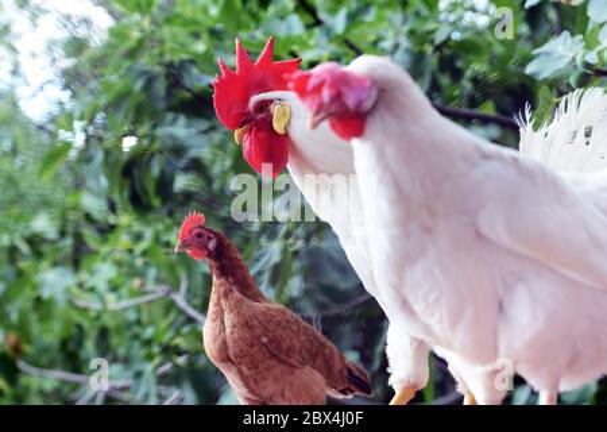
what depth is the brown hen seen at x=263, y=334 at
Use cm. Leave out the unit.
127.6

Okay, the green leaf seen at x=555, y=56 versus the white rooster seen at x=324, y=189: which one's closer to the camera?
white rooster

